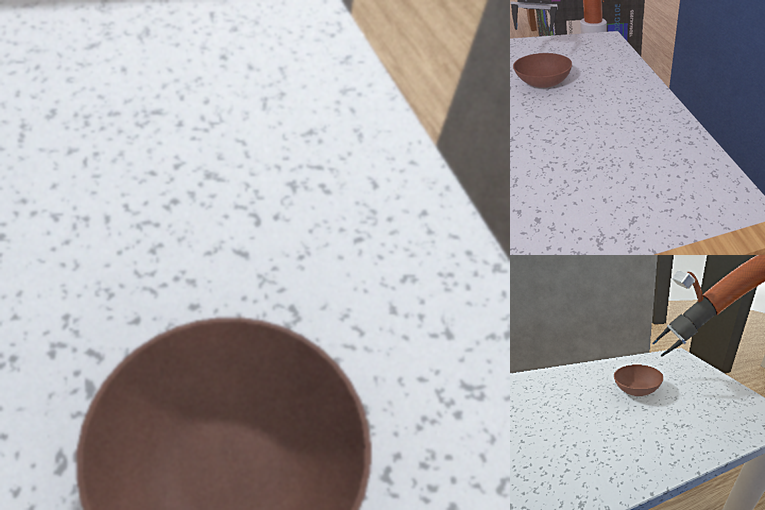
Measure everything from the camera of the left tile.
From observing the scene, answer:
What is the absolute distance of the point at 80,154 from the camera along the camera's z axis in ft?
1.422

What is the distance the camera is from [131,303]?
0.331 metres

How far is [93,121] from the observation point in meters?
0.465

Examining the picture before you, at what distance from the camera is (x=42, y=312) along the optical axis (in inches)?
12.80

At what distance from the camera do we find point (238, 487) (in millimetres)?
245

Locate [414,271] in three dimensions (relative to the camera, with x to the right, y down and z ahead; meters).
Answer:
(0.114, 0.014, 0.350)

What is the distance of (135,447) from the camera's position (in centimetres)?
24.8

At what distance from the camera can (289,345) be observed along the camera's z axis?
10.36 inches

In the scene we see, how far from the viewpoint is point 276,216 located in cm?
38.7

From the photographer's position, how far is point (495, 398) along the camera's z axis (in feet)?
0.930
